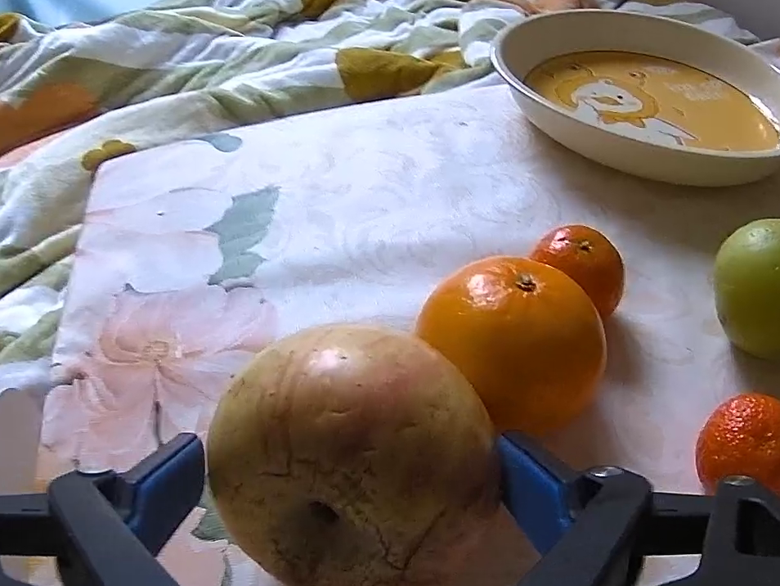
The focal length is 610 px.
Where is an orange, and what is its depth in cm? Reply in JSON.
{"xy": [518, 326], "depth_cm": 16.1}
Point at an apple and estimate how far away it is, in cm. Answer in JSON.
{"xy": [350, 444], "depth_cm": 11.4}
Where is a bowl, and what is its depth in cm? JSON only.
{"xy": [777, 111], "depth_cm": 28.4}
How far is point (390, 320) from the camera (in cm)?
22.4
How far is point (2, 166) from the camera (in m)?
0.666
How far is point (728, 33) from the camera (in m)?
0.790
